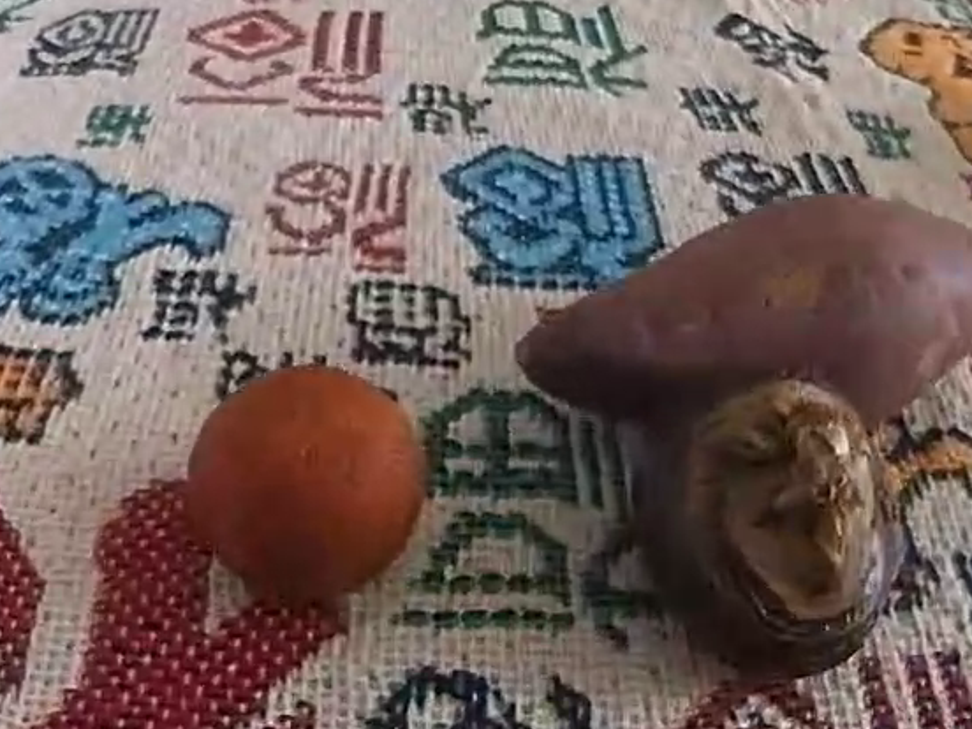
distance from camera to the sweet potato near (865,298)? Roughly 14.9 cm.
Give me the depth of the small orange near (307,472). Roughly 13.9 cm.
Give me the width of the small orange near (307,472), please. Roughly 3.1 cm.
